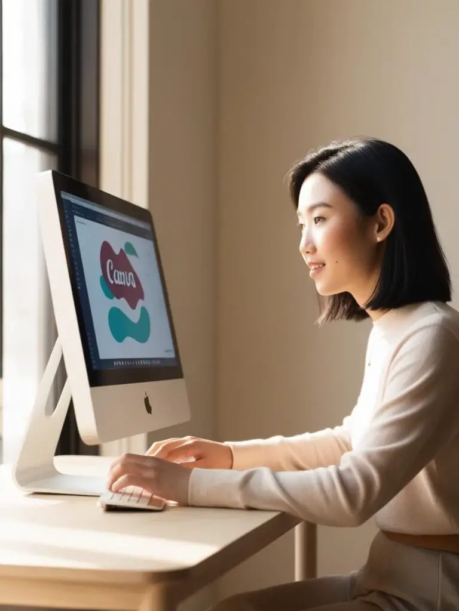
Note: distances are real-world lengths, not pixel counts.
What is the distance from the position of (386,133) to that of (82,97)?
33.4 inches

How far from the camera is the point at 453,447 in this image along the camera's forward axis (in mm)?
1164

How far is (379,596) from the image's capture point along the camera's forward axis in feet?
3.66

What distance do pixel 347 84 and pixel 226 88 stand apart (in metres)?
0.37

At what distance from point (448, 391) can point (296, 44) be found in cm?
158

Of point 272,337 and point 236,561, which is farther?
point 272,337

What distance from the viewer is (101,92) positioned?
6.73 ft

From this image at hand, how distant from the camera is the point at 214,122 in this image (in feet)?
8.06

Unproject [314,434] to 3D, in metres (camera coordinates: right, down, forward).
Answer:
(0.16, 0.24, 1.52)

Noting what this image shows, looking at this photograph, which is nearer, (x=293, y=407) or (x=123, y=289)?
(x=123, y=289)

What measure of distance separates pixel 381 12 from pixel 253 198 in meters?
0.64

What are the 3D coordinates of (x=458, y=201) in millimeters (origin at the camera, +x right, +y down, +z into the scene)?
(627, -284, 2242)

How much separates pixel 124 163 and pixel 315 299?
2.25 ft

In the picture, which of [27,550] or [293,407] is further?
[293,407]

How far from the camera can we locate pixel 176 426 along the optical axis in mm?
2170

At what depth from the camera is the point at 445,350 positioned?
1.11m

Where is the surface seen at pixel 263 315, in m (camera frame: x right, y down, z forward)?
(0.10, 0.03, 2.40)

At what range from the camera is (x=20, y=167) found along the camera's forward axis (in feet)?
6.06

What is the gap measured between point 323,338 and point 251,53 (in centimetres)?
88

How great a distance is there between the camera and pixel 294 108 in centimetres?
239

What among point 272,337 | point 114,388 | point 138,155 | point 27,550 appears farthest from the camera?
point 272,337

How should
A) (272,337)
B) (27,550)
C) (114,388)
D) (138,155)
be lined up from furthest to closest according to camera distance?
(272,337) > (138,155) > (114,388) > (27,550)

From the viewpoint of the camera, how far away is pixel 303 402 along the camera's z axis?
7.75ft
